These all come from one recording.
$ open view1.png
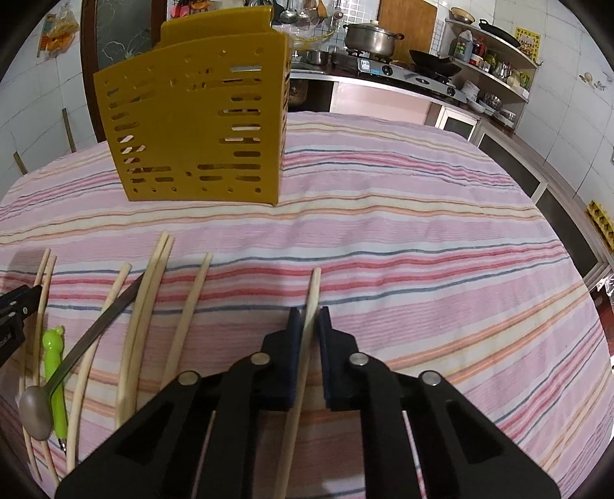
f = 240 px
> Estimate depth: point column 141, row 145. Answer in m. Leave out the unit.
0.138
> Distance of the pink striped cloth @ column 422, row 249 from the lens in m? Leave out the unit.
0.165
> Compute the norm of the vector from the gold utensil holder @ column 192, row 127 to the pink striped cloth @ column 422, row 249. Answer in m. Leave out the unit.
0.191
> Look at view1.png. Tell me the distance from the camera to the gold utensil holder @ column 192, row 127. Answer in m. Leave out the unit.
0.134
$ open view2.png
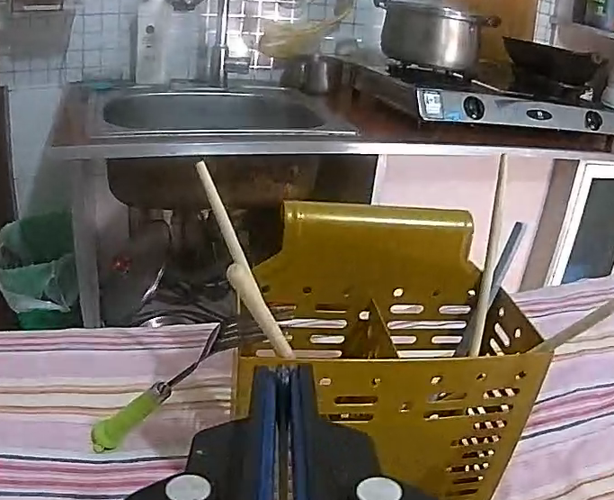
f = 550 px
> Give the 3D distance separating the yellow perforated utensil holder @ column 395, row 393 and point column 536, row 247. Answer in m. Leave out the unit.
1.334
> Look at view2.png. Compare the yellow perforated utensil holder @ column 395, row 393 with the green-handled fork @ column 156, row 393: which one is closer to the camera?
yellow perforated utensil holder
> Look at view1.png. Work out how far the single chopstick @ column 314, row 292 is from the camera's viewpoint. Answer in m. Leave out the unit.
0.135
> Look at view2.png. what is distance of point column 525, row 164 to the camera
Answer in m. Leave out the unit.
1.288
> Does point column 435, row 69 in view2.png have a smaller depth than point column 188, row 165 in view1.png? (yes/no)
no
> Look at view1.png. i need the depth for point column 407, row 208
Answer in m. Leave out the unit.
0.195
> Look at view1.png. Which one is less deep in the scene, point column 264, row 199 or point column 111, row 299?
point column 111, row 299
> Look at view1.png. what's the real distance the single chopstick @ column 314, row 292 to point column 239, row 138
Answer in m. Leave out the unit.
0.114
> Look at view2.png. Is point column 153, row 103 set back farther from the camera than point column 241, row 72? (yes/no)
no
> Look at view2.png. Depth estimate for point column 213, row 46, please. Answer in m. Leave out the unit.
1.348
